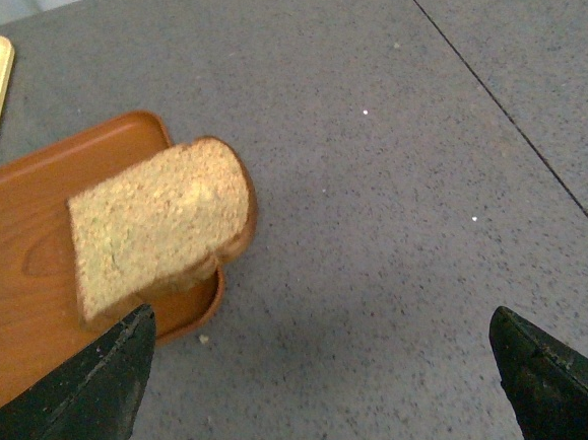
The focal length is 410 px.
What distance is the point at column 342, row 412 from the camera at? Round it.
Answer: about 9 inches
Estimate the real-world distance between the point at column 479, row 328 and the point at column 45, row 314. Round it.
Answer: about 12 inches
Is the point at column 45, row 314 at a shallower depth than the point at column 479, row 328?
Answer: no
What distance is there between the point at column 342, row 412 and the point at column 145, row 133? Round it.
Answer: about 11 inches
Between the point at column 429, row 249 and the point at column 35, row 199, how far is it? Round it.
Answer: about 13 inches
